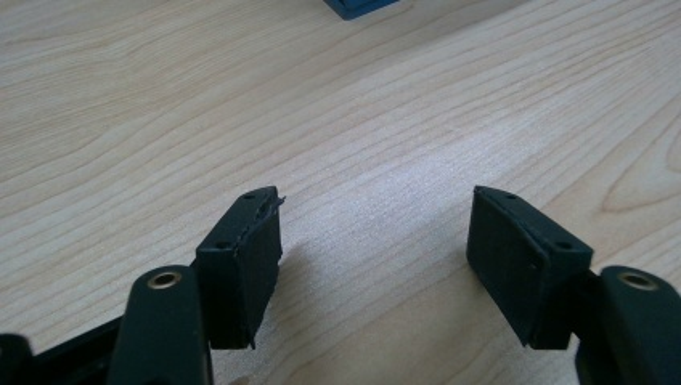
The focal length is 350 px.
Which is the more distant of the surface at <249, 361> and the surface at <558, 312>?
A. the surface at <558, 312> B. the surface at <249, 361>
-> B
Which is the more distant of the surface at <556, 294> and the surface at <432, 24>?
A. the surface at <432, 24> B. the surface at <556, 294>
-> A
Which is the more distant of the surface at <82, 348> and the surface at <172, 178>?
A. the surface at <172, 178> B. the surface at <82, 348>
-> A
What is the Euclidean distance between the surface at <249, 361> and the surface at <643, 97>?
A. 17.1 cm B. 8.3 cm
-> A
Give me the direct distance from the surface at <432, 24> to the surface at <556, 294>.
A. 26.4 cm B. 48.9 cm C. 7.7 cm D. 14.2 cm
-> D
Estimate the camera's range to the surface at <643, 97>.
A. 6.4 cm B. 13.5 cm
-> B
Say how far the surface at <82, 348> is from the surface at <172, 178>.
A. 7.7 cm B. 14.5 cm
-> A
